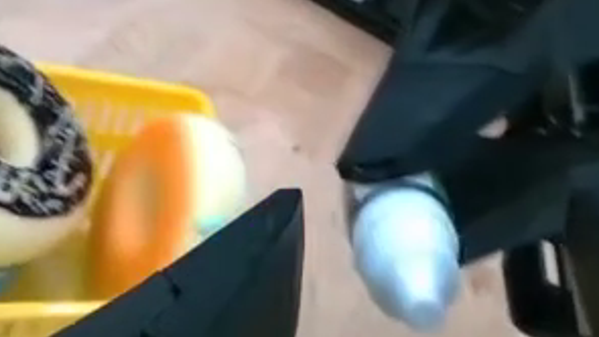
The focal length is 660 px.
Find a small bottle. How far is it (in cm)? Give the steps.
Location: (401, 224)
Edges: (357, 262), (457, 248)
Size in pixels = √((457 - 357)² + (262 - 248)²) = 101 px
Real size ≈ 1.6 cm
Distance = focal length × real size / size in pixels = 660 × 1.6 / 101 = 10.5 cm
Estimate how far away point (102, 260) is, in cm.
23.9
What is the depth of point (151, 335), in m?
0.061
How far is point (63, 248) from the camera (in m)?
0.251
